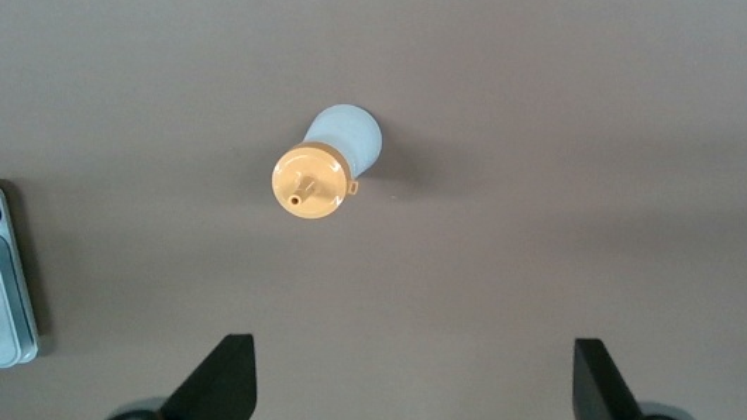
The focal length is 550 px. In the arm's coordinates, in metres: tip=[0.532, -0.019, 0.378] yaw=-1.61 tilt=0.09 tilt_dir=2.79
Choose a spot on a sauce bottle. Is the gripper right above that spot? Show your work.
Sauce bottle: at (329, 167)
Going straight down, the gripper lands at: (449, 134)
Offset right in the picture ~ -0.079 m
Offset up in the picture ~ 0.007 m (measured in the arm's xy plane; from this camera angle, the point appears below the landing spot)
Picture right, in the arm's axes = (cos(yaw), sin(yaw)) = (cos(-1.61), sin(-1.61)) = (-0.039, -0.999)
Picture up, in the arm's axes = (-sin(yaw), cos(yaw)) = (0.999, -0.039)
Move = offset right * picture right + offset up * picture up = -0.079 * (-0.039, -0.999) + 0.007 * (0.999, -0.039) = (0.010, 0.079) m
Goal = tip + move = (0.532, -0.019) + (0.010, 0.079) = (0.542, 0.060) m
Length of the move = sqrt(0.010**2 + 0.079**2) = 0.080 m
Lined up (within 0.02 m)? 0.080 >= 0.02, so no
